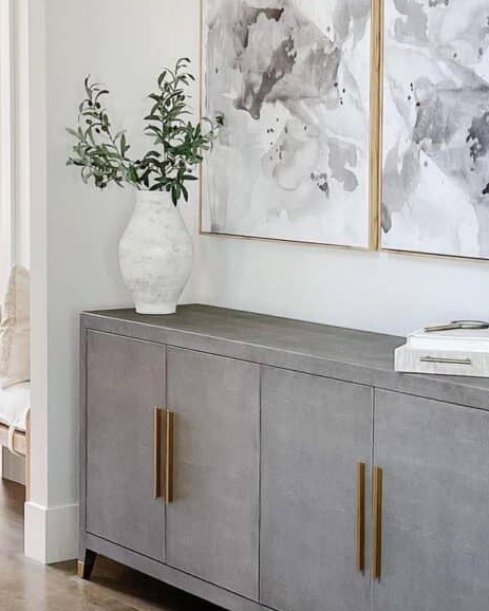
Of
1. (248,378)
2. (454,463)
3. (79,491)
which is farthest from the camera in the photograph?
(79,491)

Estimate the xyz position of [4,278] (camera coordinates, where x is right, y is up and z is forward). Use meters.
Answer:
(-0.94, 0.11, 5.39)

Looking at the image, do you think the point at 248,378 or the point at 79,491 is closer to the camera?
the point at 248,378

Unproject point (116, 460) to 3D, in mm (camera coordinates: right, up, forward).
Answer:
(-392, -475, 4239)

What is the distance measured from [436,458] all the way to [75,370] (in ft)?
5.74

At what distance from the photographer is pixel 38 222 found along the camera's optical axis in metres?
4.45

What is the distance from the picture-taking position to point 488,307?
3.60 meters

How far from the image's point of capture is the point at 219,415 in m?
3.81

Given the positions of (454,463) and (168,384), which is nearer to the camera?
(454,463)

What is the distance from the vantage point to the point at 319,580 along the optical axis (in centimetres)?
349

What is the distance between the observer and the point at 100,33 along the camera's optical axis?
4.51 metres

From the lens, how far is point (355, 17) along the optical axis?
3887 mm

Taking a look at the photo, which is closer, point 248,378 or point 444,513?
point 444,513

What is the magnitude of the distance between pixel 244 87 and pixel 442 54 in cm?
88

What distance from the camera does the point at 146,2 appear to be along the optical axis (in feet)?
15.1

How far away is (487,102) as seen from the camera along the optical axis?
3.50 m

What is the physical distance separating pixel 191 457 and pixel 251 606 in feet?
1.52

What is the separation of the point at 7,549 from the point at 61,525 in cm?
26

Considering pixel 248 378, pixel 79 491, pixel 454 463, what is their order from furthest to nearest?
pixel 79 491 → pixel 248 378 → pixel 454 463

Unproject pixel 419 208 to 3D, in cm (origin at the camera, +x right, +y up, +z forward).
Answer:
(48, 26, 373)

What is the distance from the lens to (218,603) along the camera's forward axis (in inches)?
152

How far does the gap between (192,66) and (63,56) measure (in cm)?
43

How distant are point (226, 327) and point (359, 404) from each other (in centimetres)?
79
